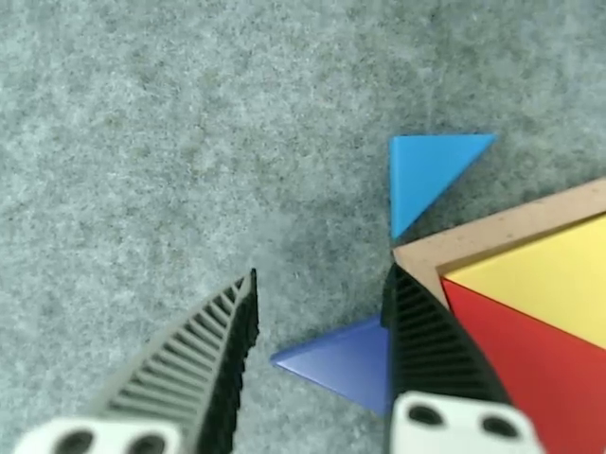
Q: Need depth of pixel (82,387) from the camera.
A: ~16.3 centimeters
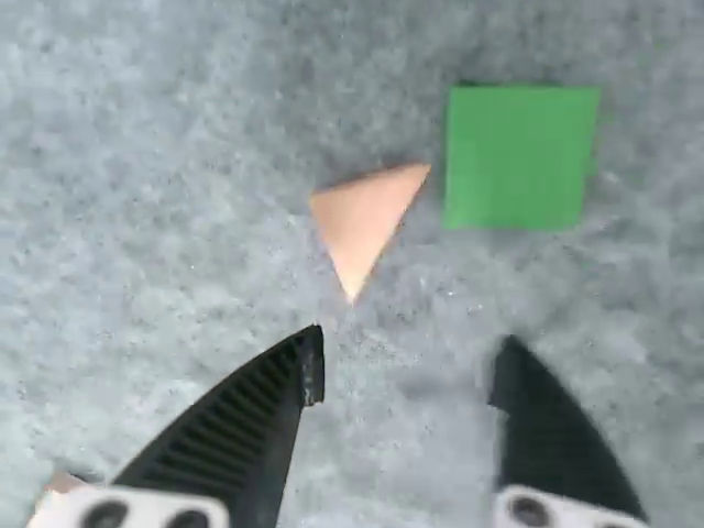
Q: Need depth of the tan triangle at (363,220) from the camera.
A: ~14.4 centimeters
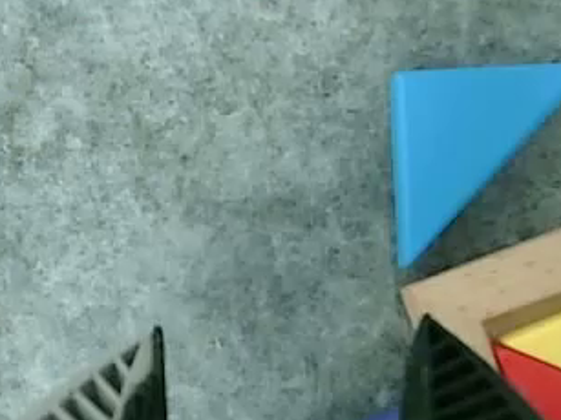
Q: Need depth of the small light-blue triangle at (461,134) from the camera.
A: ~14.5 centimeters
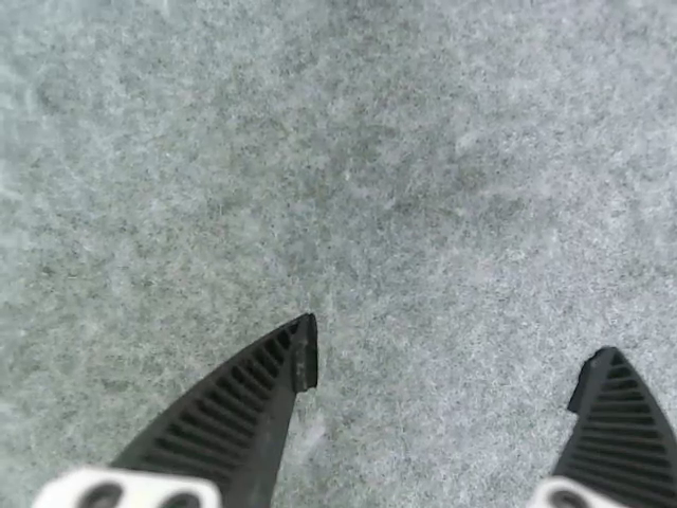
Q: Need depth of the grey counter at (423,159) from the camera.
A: ~17.2 centimeters
